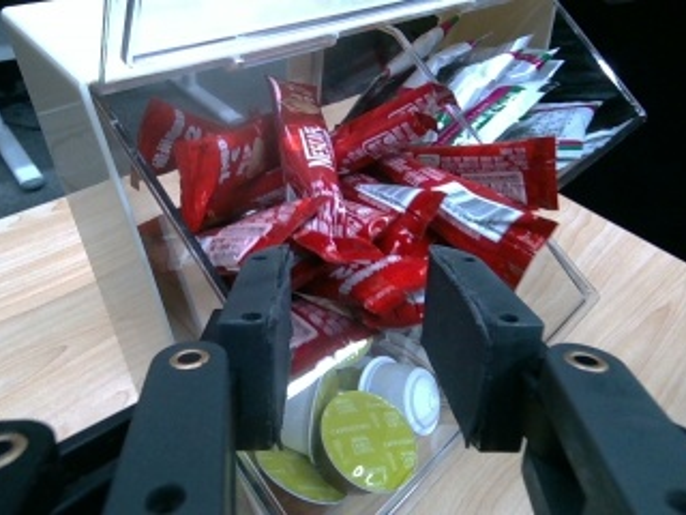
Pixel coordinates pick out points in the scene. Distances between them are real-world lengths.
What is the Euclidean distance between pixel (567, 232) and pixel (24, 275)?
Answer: 53.0 cm
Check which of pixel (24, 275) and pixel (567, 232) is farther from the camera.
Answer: pixel (567, 232)
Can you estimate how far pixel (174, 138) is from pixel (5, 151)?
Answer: 170.4 cm
